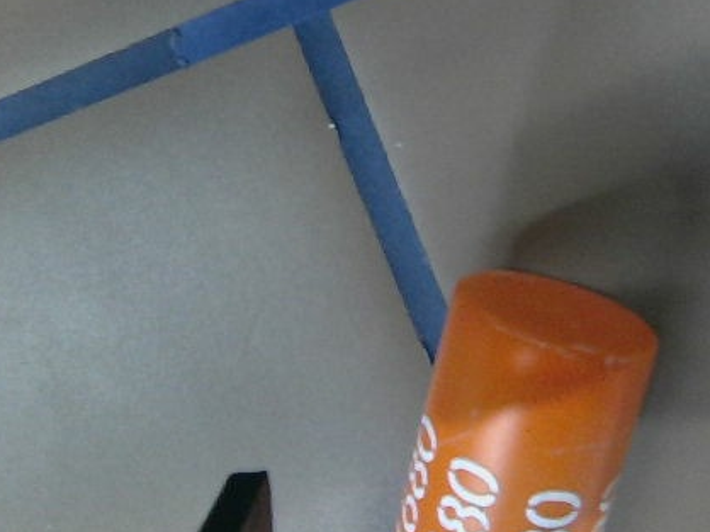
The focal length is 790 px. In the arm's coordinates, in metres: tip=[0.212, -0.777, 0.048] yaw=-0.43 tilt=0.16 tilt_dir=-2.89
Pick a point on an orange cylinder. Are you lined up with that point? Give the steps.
Orange cylinder: pixel (546, 364)
Spot straight below the gripper: (507, 480)
Gap right in the picture ≈ 0.008 m
Gap up in the picture ≈ 0.026 m
Picture right, in the arm's axes = (cos(yaw), sin(yaw)) = (cos(-0.43), sin(-0.43)) = (0.909, -0.417)
Picture up, in the arm's axes = (-sin(yaw), cos(yaw)) = (0.417, 0.909)
Move = gap right × picture right + gap up × picture up = 0.008 × (0.909, -0.417) + 0.026 × (0.417, 0.909) = (0.018, 0.020) m
Target = tip + move = (0.212, -0.777) + (0.018, 0.020) = (0.230, -0.757) m
Length of the move = √(0.018² + 0.020²) = 0.027 m
Lined up (within 0.02 m)? 0.027 ≥ 0.02, so no
